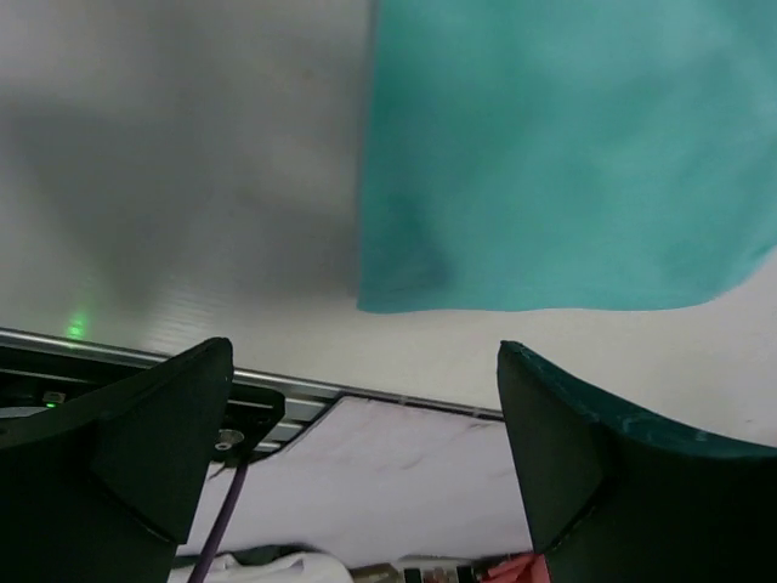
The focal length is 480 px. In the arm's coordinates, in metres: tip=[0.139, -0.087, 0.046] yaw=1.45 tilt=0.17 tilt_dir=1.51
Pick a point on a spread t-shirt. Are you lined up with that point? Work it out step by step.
Spread t-shirt: pixel (559, 146)
Where the gripper would land: (348, 267)
Error right in the picture ≈ 0.064 m
Error up in the picture ≈ 0.046 m
Picture right, in the arm's axes = (cos(yaw), sin(yaw)) = (cos(1.45), sin(1.45)) = (0.121, 0.993)
Picture up, in the arm's axes = (-sin(yaw), cos(yaw)) = (-0.993, 0.121)
Move = error right × picture right + error up × picture up = 0.064 × (0.121, 0.993) + 0.046 × (-0.993, 0.121) = (-0.038, 0.069) m
Target = tip + move = (0.139, -0.087) + (-0.038, 0.069) = (0.101, -0.018) m
Distance to move = √((-0.038)² + 0.069²) = 0.079 m
Lined up (within 0.02 m)? 0.079 ≥ 0.02, so no
